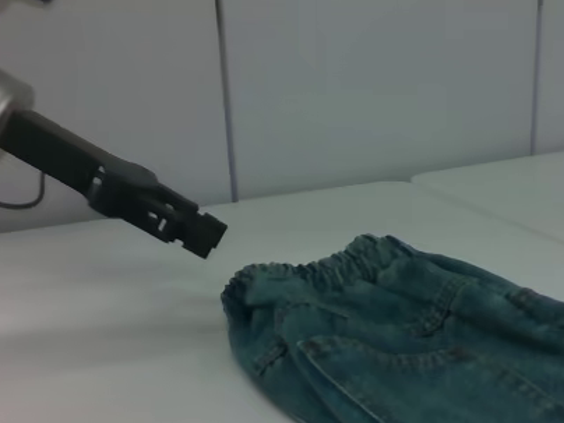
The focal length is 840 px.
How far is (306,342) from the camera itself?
537mm

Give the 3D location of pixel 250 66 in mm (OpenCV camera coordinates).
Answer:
(-32, -152, 894)

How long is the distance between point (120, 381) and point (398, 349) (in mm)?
171

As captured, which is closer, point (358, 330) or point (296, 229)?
point (358, 330)

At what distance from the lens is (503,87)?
3.317 ft

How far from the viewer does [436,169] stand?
100.4cm

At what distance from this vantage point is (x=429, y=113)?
3.226 feet

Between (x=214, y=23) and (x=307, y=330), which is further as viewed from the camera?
(x=214, y=23)

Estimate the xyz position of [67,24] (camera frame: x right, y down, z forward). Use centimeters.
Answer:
(-20.1, -17.6, 82.6)

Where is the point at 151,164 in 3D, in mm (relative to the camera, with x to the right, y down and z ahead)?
(-134, -49, 884)

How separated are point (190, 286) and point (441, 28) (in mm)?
472

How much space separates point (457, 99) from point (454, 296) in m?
0.496

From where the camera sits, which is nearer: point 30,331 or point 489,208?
point 30,331

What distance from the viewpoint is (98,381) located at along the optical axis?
0.514 meters

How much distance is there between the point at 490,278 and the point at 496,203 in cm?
30.3

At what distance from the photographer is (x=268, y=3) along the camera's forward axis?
0.886 m

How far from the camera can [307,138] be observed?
0.936 metres

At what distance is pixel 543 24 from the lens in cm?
101.0

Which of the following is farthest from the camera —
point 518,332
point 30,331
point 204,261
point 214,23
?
point 214,23

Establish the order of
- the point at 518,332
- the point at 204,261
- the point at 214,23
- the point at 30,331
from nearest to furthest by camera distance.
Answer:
the point at 518,332, the point at 30,331, the point at 204,261, the point at 214,23

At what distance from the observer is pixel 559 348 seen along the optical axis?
0.475 m

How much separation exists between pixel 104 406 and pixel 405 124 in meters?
0.588

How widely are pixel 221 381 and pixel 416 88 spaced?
55.9cm
